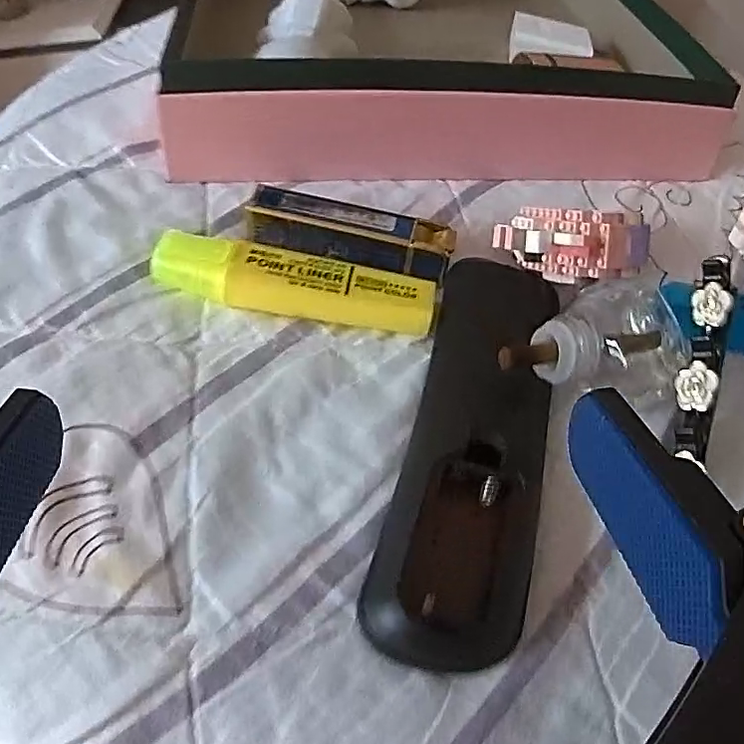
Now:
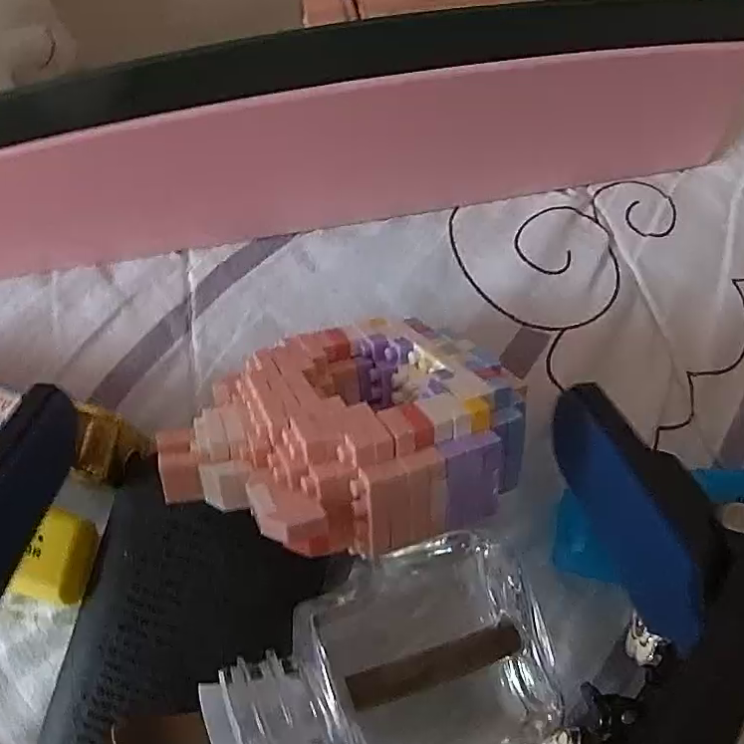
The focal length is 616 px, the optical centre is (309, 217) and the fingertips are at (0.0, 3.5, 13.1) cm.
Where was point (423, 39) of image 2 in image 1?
[578, 80]
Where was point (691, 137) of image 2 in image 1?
[698, 163]
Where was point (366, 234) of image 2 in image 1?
[542, 184]
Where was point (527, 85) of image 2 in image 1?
[625, 114]
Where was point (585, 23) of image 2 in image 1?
[656, 88]
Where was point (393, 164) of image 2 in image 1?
[563, 146]
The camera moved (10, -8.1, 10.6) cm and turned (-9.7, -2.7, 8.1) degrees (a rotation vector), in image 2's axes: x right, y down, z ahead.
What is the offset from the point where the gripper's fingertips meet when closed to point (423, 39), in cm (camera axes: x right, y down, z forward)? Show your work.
Same point in image 1: (578, 80)
Lens distortion: too large to triangulate
Depth ≈ 11.5 cm
Right of the camera ≈ 2.2 cm
Down from the camera ≈ -3.5 cm
Offset = (right, down, depth) − fingertips = (2.2, -3.5, 11.5) − (0.0, 3.5, 13.1) = (2.2, -7.0, -1.6) cm
Between the fingers? no
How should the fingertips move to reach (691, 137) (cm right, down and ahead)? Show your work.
Same point in image 1: (698, 163)
Lens distortion: too large to triangulate
Depth ≈ 14.2 cm
Right of the camera ≈ 10.3 cm
Down from the camera ≈ -2.1 cm
Offset = (right, down, depth) − fingertips = (10.3, -2.1, 14.2) − (0.0, 3.5, 13.1) = (10.3, -5.6, 1.1) cm
Between the fingers? no
